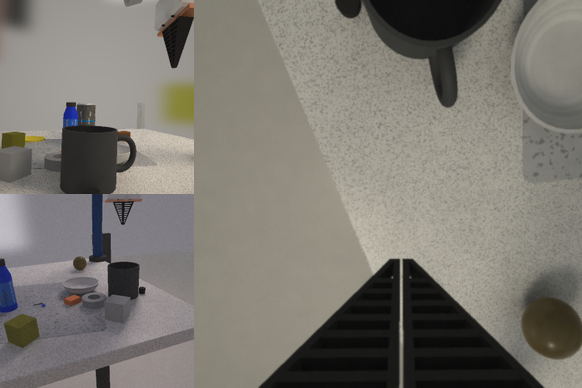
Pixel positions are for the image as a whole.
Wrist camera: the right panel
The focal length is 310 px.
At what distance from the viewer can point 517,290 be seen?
321mm

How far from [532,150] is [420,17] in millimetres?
146

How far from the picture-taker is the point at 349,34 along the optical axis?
9.81 inches

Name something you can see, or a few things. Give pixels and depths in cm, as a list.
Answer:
- cap (348, 7): 22.9 cm
- mug (431, 27): 24.2 cm
- ball (552, 328): 27.7 cm

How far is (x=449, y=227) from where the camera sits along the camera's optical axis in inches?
11.83

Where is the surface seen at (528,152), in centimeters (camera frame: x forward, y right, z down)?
(27.4, 12.6, -3.7)

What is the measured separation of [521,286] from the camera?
1.050 feet

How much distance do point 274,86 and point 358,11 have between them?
3.355 ft

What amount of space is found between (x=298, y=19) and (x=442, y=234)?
0.220 meters

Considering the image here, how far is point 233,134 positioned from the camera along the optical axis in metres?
1.215

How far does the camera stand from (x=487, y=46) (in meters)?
0.248

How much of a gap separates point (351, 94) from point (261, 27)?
103.8 cm

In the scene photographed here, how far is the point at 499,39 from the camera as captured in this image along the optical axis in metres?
0.246

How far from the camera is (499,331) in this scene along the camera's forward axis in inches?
13.36

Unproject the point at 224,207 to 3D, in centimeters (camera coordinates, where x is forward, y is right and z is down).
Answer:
(131.2, -65.2, 5.4)
